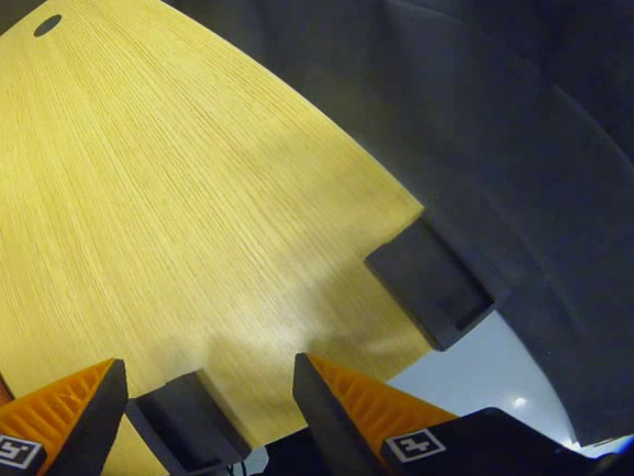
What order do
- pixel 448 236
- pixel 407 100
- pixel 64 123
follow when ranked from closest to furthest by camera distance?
pixel 448 236 → pixel 64 123 → pixel 407 100

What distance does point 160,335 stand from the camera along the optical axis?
197 mm

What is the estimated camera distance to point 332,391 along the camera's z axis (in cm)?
11.9

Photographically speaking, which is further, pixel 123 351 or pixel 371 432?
pixel 123 351

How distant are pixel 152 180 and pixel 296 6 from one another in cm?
59.3

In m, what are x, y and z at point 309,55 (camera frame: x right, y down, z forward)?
(0.009, -0.449, 0.689)

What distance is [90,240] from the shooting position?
8.60 inches

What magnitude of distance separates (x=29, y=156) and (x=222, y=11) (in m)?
0.649

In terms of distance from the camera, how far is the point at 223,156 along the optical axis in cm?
22.8

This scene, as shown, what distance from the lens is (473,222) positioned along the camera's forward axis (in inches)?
30.27

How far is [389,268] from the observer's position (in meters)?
0.186

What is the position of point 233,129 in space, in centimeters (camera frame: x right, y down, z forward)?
(-5.6, -8.7, 23.3)

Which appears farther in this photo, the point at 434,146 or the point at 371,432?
the point at 434,146

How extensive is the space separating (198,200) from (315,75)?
0.657m

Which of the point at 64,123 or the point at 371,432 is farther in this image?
the point at 64,123

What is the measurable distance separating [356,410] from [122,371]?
0.103 meters

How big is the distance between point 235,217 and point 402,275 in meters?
0.108

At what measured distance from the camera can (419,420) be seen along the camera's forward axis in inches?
3.81

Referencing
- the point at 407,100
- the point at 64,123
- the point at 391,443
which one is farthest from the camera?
the point at 407,100

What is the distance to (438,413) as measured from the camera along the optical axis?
0.100 metres

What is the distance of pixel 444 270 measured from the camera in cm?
18.1

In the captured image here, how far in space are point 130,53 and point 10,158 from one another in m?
0.182

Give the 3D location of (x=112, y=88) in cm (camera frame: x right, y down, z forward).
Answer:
(-18.3, -16.0, 26.2)
